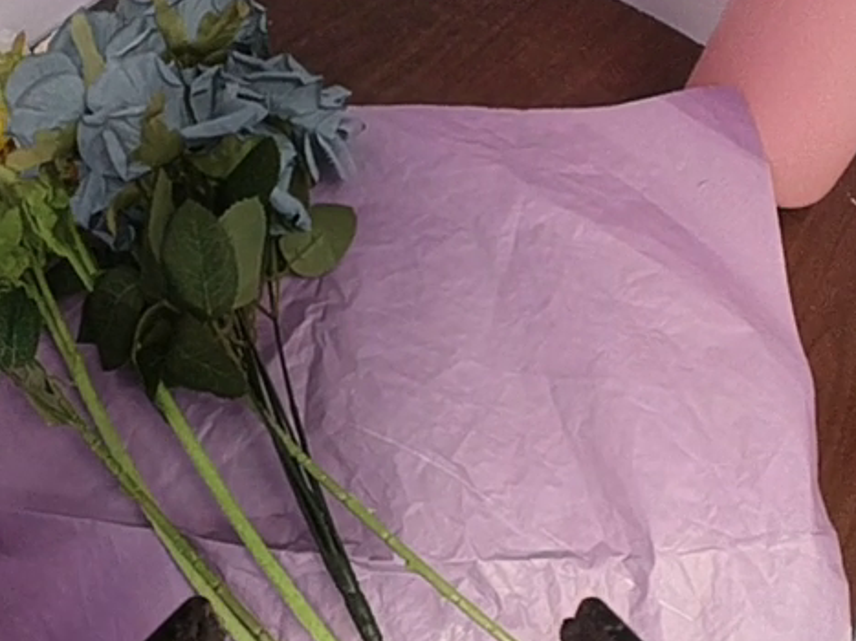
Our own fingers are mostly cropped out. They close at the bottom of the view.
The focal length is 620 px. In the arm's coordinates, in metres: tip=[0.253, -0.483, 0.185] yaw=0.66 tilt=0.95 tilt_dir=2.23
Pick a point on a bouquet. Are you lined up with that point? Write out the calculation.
Bouquet: pixel (127, 165)
Where the gripper would land if lowered straight down: (388, 635)
Gap right in the image ≈ -0.117 m
Gap up in the image ≈ 0.181 m
Image right, in the arm's axes = (cos(yaw), sin(yaw)) = (cos(0.66), sin(0.66)) = (0.790, 0.613)
Image up, in the arm's axes = (-sin(yaw), cos(yaw)) = (-0.613, 0.790)
Move = gap right * image right + gap up * image up = -0.117 * (0.790, 0.613) + 0.181 * (-0.613, 0.790) = (-0.203, 0.071) m
Goal = tip + move = (0.253, -0.483) + (-0.203, 0.071) = (0.050, -0.412) m
Length of the move = sqrt((-0.203)^2 + 0.071^2) = 0.215 m
Lined up (within 0.02 m)? 0.215 >= 0.02, so no
